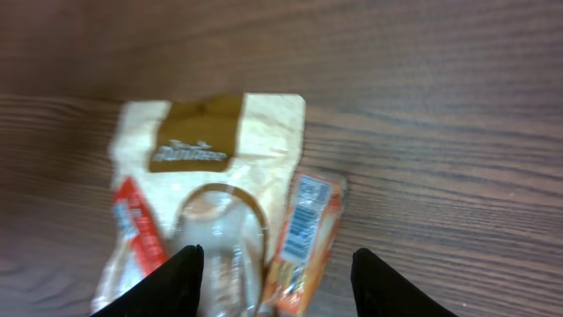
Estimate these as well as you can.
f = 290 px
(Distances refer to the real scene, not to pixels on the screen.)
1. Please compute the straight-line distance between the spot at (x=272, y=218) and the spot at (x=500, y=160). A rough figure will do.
148 mm
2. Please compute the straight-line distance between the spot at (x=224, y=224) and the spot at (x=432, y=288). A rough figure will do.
137 mm
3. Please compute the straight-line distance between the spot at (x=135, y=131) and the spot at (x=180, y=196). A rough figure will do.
74 mm
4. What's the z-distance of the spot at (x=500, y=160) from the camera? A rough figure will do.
173 mm
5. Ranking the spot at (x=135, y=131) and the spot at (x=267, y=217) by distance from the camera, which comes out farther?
the spot at (x=135, y=131)
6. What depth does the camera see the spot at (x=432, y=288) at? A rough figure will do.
176 mm
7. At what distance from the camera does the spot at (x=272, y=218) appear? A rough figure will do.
198 mm
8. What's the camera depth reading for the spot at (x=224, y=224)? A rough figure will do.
191 mm
